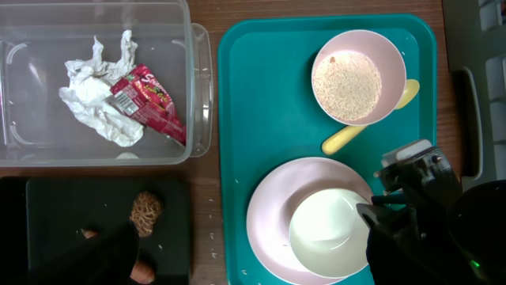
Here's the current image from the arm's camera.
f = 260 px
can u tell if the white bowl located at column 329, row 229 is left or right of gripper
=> Right
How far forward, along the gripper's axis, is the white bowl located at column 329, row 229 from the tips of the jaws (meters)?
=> About 0.212 meters
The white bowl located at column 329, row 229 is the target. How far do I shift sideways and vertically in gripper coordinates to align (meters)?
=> 0.111 meters right; 0.209 meters down
